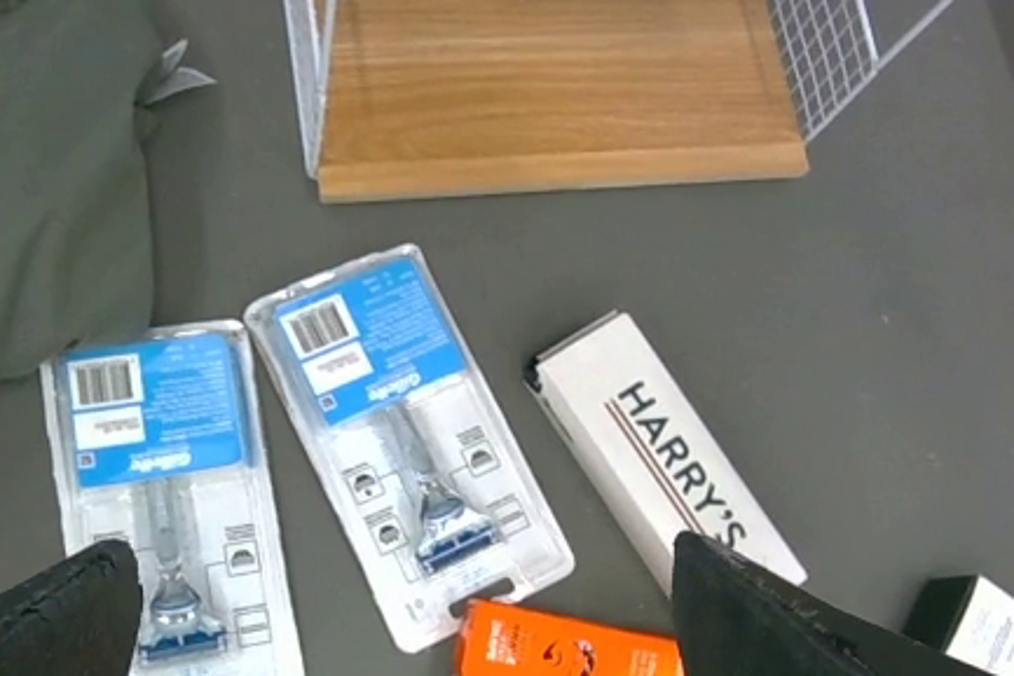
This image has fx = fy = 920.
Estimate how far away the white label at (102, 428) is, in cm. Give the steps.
True size ≈ 3.2 cm
Edges: (76, 432), (143, 423)
Apparent size = √((143 - 76)² + (432 - 423)²) = 68 px
Distance from the camera = focal length × true size / apparent size = 920 × 3.2 / 68 = 43.3 cm
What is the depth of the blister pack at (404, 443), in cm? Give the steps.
True size ≈ 9.9 cm
Edges: (325, 481), (492, 402)
Apparent size = √((492 - 325)² + (481 - 402)²) = 185 px
Distance from the camera = focal length × true size / apparent size = 920 × 9.9 / 185 = 49.2 cm
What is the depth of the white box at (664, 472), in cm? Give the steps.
True size ≈ 6.3 cm
Edges: (611, 509), (713, 439)
Apparent size = √((713 - 611)² + (509 - 439)²) = 124 px
Distance from the camera = focal length × true size / apparent size = 920 × 6.3 / 124 = 46.7 cm
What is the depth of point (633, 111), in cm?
52.8
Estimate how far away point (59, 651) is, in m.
0.116
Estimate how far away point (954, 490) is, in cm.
51.7
